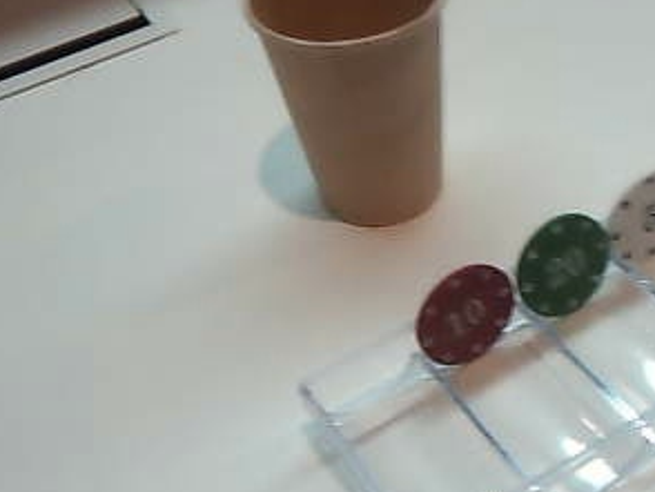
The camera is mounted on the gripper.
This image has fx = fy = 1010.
measured depth of the cup seen at column 359, row 79: 0.345 meters.
range to the green chip seen at column 562, row 266: 0.342 meters.
the green chip seen at column 562, row 266 / pixel column 47, row 246 distance: 0.214 meters.
more distant of pixel column 433, row 450 / pixel column 134, row 337: Pixel column 134, row 337.
line length the cup seen at column 359, row 79 to pixel column 477, row 332: 0.095 meters.
